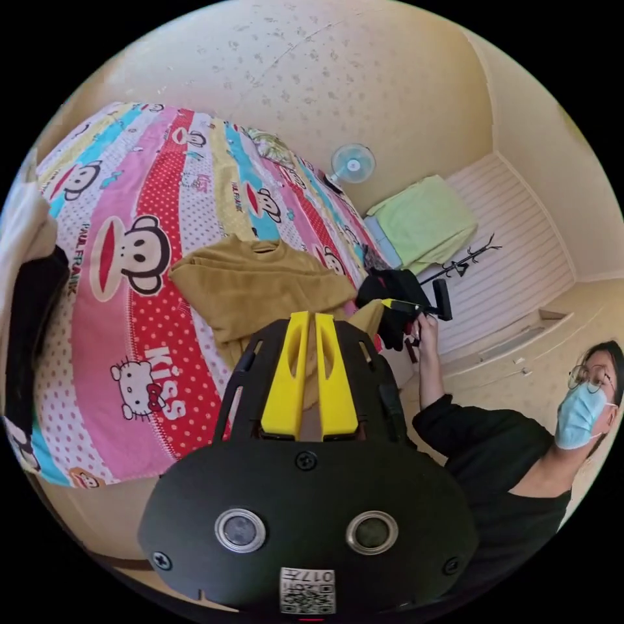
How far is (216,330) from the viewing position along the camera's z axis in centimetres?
25.5

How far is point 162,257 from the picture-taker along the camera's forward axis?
9.89 inches

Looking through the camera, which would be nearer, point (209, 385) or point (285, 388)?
point (285, 388)

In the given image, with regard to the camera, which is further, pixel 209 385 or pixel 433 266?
pixel 433 266

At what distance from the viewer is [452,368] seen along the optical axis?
163.0 centimetres

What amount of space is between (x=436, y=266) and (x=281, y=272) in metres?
2.233

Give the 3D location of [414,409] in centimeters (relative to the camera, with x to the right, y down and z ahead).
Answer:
(75.0, 68.4, 116.6)

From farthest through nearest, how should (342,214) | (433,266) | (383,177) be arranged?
(433,266)
(383,177)
(342,214)

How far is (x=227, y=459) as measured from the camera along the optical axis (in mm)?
44

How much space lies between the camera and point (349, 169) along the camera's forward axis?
3.598ft

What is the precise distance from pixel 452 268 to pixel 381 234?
920 mm

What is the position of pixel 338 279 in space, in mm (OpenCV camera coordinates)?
(71, -119, 551)

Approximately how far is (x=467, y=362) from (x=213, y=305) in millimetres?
2298

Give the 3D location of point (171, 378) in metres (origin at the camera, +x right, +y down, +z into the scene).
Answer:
(-0.194, 0.081, 0.196)

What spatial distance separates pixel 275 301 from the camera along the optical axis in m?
0.365

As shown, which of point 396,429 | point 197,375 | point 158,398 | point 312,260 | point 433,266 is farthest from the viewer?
point 433,266

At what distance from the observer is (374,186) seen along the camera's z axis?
1631mm

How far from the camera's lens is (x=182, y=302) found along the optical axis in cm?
25.2

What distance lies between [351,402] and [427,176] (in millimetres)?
2643

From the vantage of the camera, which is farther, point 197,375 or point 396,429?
point 197,375

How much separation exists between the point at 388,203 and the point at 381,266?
1.449 meters

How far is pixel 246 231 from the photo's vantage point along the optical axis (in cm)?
42.8

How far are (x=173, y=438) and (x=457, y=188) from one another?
306.0cm
